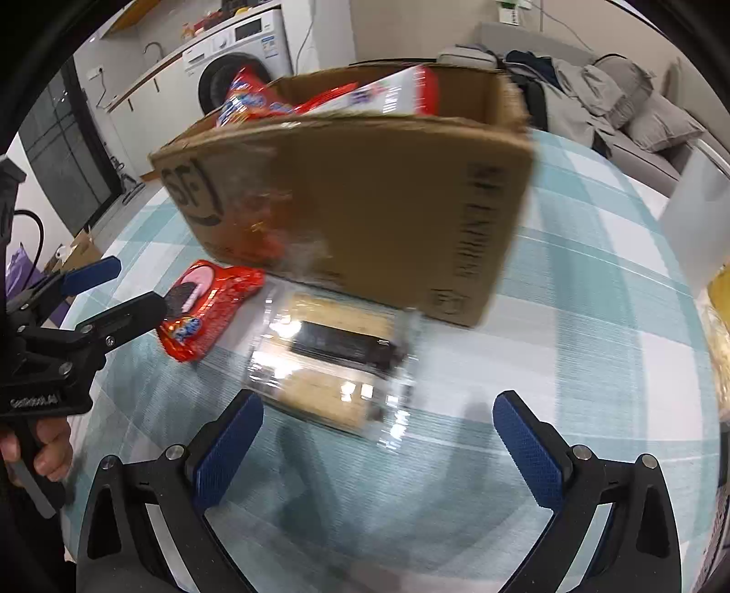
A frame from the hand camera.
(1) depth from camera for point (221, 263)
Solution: Roughly 21.7 cm from the viewpoint.
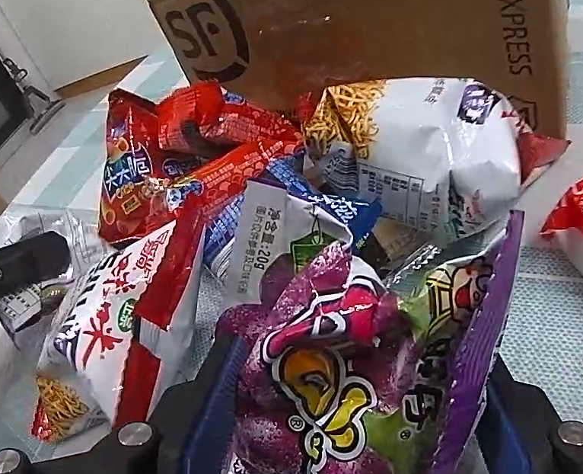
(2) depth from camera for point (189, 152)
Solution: Roughly 24.5 cm from the viewpoint.
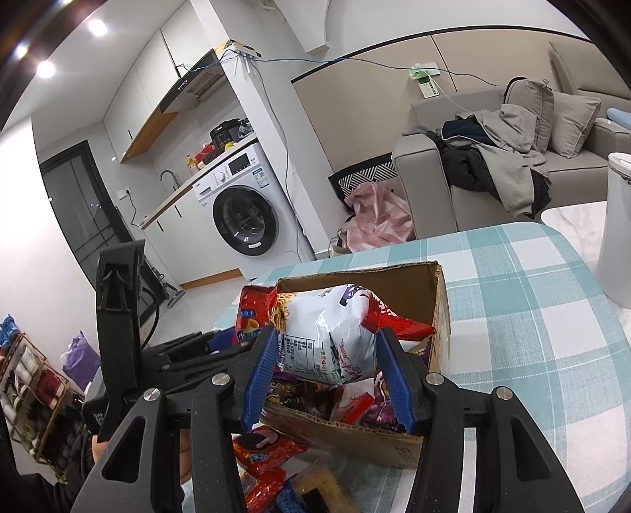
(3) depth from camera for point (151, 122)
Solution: Roughly 184.5 cm from the viewpoint.
